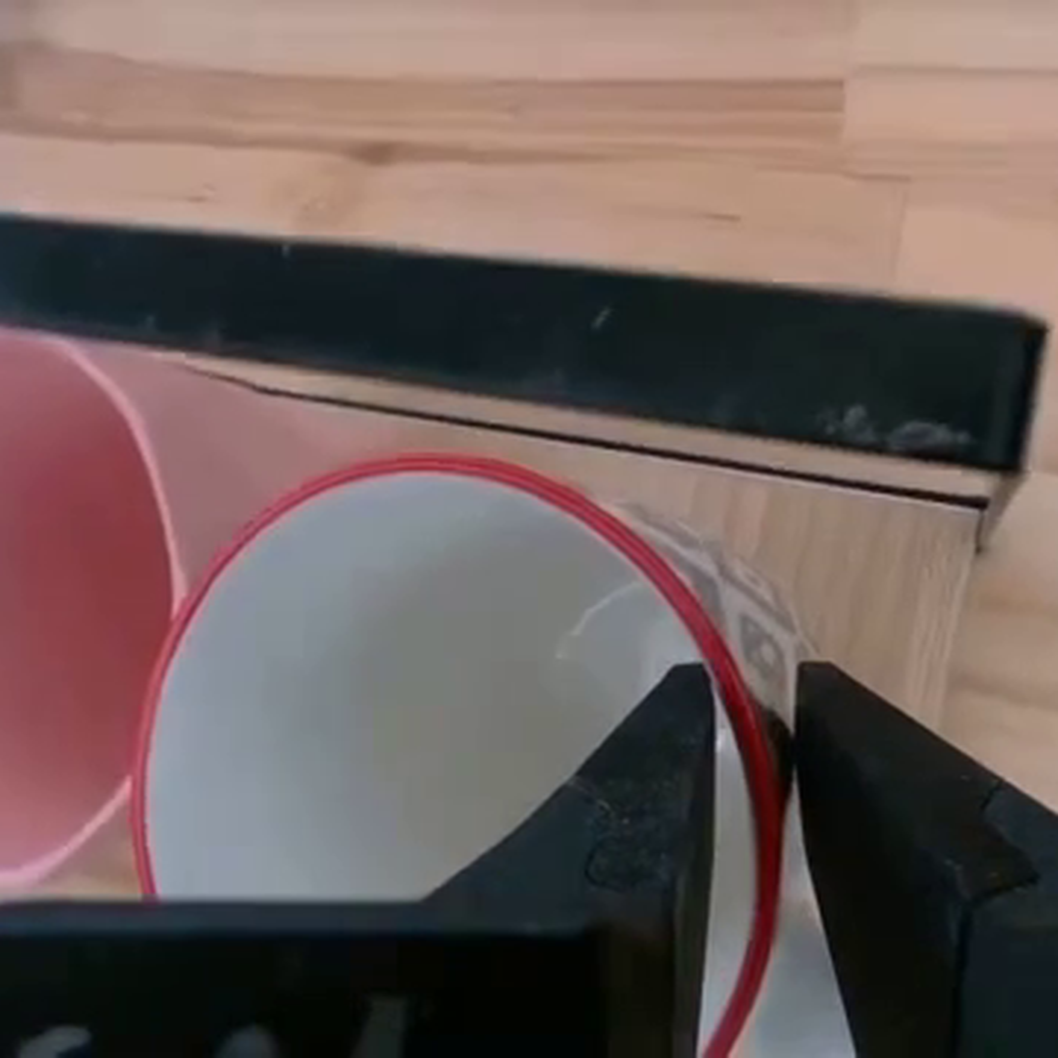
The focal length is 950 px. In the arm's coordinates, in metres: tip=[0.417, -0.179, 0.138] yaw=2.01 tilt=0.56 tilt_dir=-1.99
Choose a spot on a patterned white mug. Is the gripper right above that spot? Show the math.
Patterned white mug: at (418, 739)
Where the gripper would land: (766, 698)
Gap right in the image ≈ -0.060 m
Gap up in the image ≈ -0.010 m
Image right, in the arm's axes = (cos(yaw), sin(yaw)) = (cos(2.01), sin(2.01)) = (-0.425, 0.905)
Image up, in the arm's axes = (-sin(yaw), cos(yaw)) = (-0.905, -0.425)
Move = gap right × image right + gap up × image up = -0.060 × (-0.425, 0.905) + (-0.010) × (-0.905, -0.425) = (0.035, -0.050) m
Goal = tip + move = (0.417, -0.179) + (0.035, -0.050) = (0.452, -0.229) m
Distance to move = √(0.035² + (-0.050)²) = 0.061 m
Lined up (within 0.02 m)? 0.061 ≥ 0.02, so no
